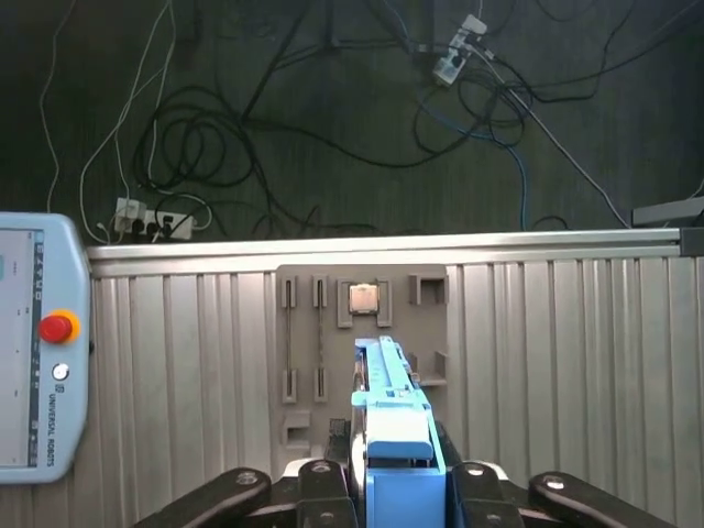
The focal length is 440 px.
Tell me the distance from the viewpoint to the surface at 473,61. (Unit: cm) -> 137.0 centimetres.
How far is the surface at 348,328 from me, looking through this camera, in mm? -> 525 millimetres.
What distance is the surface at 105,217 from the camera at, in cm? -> 128.9 centimetres.
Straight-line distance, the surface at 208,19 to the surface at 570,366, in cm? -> 137.3 centimetres.
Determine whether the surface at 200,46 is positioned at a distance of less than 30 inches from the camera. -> No.
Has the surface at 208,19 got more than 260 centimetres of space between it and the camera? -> No.
